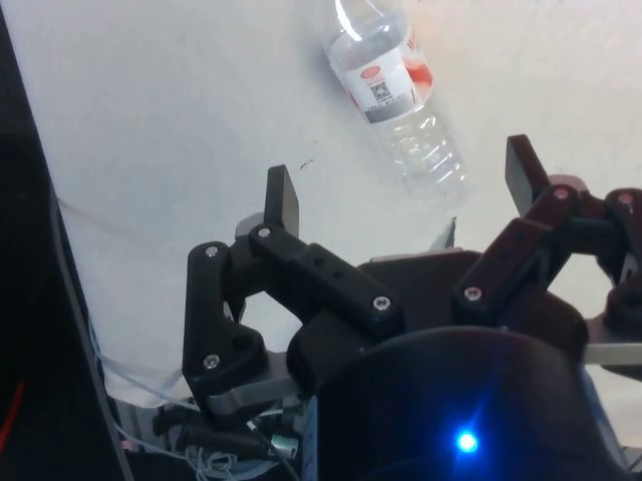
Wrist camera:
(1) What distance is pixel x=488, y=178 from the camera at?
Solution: 555 millimeters
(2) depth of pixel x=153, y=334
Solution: 723 millimeters
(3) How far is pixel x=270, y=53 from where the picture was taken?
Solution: 472 millimeters
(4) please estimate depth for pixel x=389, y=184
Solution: 561 millimeters
